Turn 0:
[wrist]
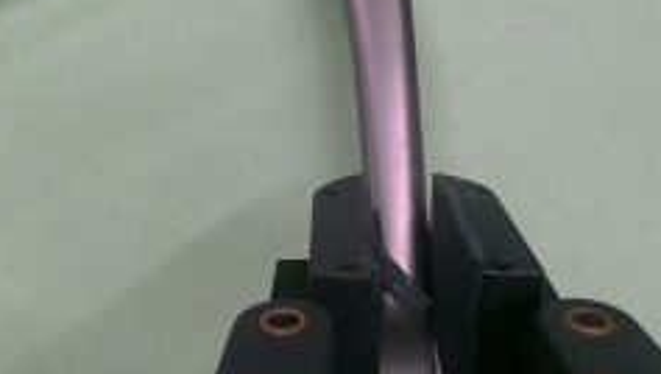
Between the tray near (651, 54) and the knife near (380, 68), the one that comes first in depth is the knife.
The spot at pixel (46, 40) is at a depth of 13.8 cm.
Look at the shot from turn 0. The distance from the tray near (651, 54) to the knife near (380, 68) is 8.8 cm.
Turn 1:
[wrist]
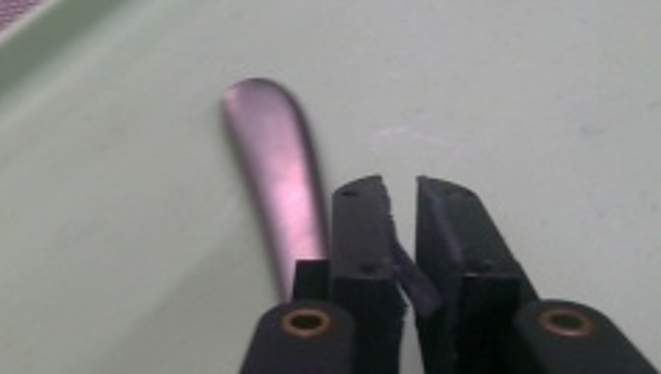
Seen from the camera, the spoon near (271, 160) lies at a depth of 13.9 cm.
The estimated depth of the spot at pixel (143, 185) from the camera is 13.7 cm.
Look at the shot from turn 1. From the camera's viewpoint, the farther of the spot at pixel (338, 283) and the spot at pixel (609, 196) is the spot at pixel (609, 196).
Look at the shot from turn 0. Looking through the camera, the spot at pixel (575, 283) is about 12.7 cm away.
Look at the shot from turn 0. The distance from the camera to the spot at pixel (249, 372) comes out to 6.4 cm.
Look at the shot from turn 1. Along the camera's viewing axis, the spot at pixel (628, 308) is 12.8 cm out.
